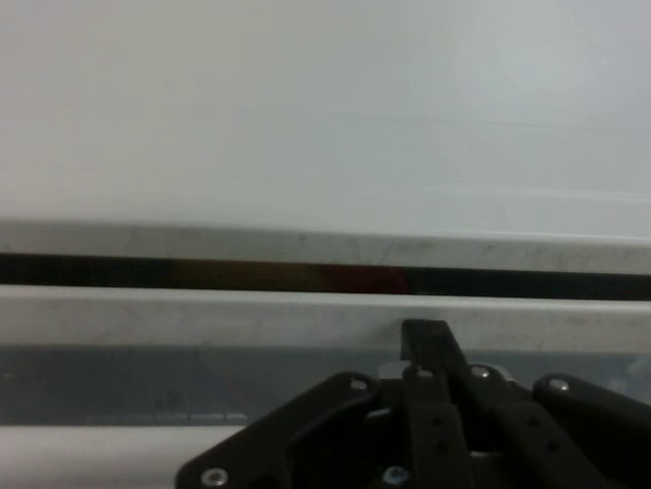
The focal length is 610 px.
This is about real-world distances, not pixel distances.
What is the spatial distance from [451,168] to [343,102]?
4.8 cm

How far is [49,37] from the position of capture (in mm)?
227

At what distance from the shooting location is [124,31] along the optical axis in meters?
0.235

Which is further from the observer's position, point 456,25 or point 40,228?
point 456,25

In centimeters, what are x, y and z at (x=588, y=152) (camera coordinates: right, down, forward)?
(9.6, -3.3, 22.6)

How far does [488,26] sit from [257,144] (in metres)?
0.128

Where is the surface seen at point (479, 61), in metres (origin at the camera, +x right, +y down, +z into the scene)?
(0.063, -0.075, 0.255)

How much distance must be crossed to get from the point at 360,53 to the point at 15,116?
128mm

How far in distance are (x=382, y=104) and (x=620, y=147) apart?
0.090 meters

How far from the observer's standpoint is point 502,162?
217 mm

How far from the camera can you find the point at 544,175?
215mm

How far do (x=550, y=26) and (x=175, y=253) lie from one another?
197 millimetres

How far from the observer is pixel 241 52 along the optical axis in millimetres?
237

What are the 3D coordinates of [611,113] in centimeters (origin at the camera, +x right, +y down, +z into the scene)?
(11.2, -5.1, 24.3)

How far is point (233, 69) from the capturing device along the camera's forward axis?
230 millimetres

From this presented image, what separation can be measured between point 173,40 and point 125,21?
2.1cm

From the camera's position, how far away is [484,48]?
260 millimetres

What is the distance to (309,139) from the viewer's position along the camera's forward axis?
0.696ft

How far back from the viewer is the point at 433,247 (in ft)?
0.636
